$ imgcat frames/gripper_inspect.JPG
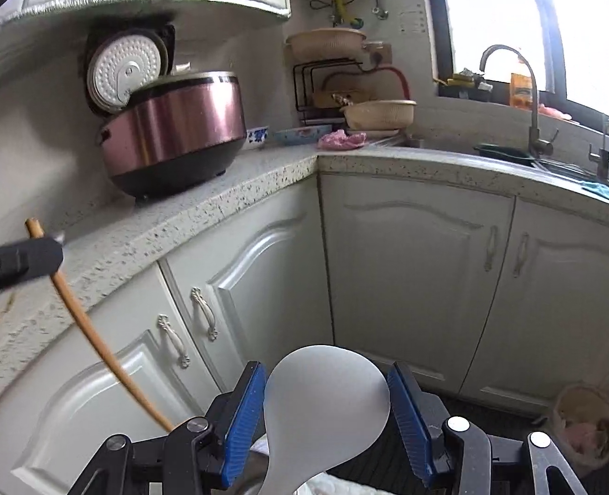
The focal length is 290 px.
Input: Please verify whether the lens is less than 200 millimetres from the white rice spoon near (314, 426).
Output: yes
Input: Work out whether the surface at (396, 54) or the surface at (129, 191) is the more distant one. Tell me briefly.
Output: That's the surface at (396, 54).
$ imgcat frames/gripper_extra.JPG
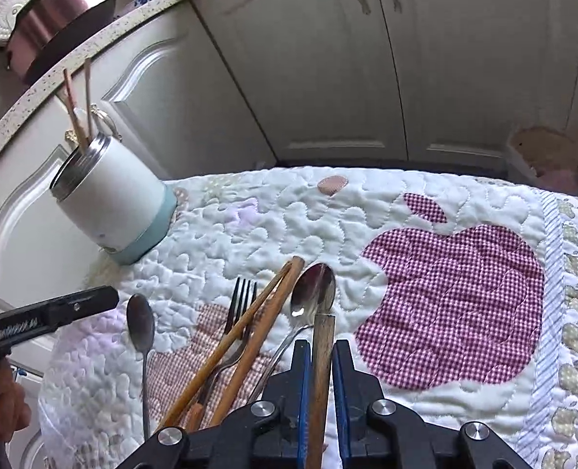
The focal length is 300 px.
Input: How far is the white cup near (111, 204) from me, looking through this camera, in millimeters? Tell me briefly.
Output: 255 millimetres, roughly.
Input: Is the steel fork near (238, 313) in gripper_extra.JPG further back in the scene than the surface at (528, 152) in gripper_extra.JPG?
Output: no
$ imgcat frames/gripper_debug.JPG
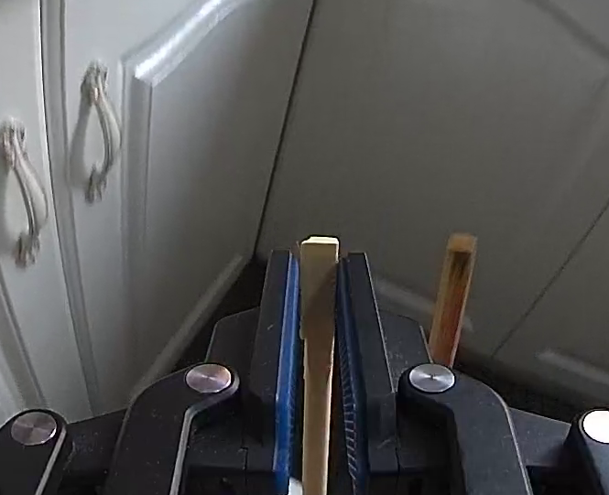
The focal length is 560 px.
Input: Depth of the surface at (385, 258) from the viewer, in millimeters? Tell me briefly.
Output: Around 894 millimetres.
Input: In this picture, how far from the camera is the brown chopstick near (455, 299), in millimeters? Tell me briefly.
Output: 152 millimetres, roughly.
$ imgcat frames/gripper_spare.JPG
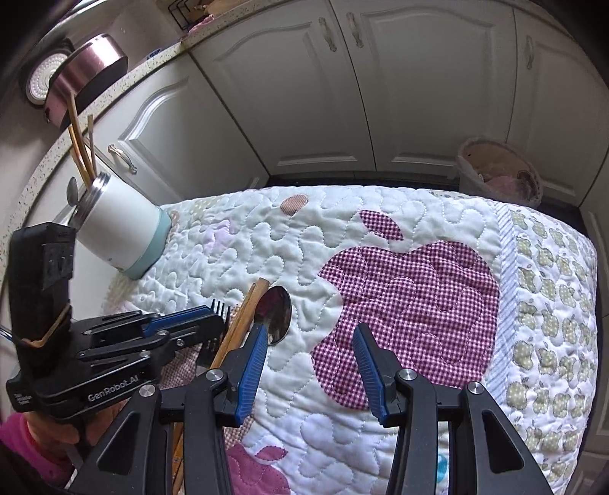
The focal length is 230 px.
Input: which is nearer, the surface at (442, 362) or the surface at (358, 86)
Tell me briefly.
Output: Looks like the surface at (442, 362).
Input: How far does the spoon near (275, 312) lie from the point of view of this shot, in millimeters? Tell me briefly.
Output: Roughly 162 millimetres.
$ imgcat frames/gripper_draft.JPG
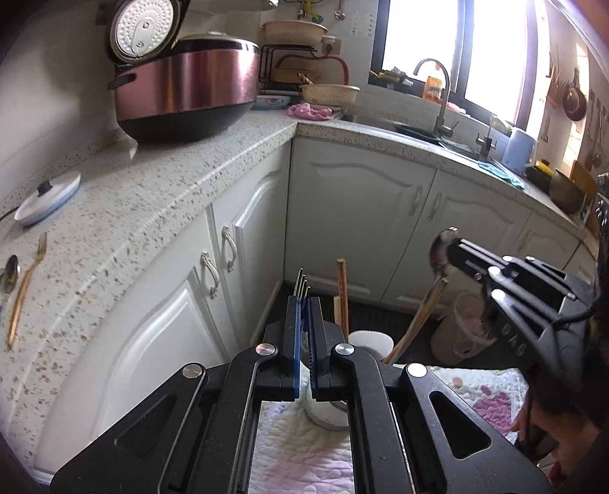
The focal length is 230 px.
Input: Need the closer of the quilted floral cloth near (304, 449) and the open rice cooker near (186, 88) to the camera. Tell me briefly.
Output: The closer one is the quilted floral cloth.
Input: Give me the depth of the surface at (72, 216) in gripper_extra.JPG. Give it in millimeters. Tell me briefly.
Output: That's 249 millimetres.
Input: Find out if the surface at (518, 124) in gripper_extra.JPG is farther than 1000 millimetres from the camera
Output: no
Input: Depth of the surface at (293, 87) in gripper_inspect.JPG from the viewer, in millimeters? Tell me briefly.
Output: It's roughly 986 millimetres from the lens.
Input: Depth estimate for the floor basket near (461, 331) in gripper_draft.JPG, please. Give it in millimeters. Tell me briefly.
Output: Somewhere near 697 millimetres.
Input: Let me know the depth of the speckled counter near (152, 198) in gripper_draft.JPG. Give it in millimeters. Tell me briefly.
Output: 225 millimetres or so.
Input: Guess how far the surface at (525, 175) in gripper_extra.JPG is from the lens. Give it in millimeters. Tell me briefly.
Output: Around 463 millimetres.
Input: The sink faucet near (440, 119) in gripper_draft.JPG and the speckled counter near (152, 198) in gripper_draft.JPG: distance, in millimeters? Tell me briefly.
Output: Somewhere around 1131 millimetres.
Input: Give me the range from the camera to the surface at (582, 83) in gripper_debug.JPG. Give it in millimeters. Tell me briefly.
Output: Around 582 millimetres.
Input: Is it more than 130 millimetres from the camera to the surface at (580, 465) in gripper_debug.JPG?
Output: no
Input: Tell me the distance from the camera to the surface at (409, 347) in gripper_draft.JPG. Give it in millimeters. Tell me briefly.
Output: 903 millimetres from the camera.
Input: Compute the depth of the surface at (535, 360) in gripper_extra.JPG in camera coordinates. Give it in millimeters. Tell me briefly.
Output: Roughly 117 millimetres from the viewpoint.
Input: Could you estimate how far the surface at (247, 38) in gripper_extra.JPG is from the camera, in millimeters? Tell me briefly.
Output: Roughly 672 millimetres.
